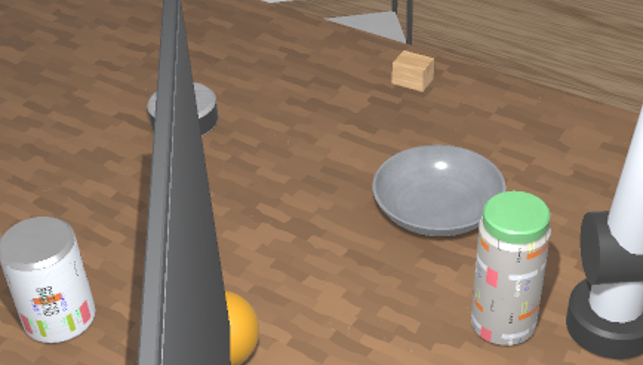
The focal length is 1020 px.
How much distance lies between the block at column 412, row 70 and the can at column 46, row 279, point to point?
A) 5 in
B) 22 in
C) 48 in
D) 10 in
B

Estimate how far from the lens the jar at column 510, row 267 is.
A) 20 in
B) 6 in
C) 11 in
D) 36 in
D

How far away from the viewer does the spot at column 519, row 257 sit?
A) 19 in
B) 35 in
C) 67 in
D) 10 in
B

Which one's further back, the can at column 46, row 279 or the block at column 412, row 70?
A) the can
B) the block
B

So how far away from us is the spot at column 428, row 149 in this picture?
A) 46 in
B) 22 in
A

Of the spot at column 434, row 63 and the spot at column 609, row 226, which lies nearer to the camera?
A) the spot at column 434, row 63
B) the spot at column 609, row 226
B

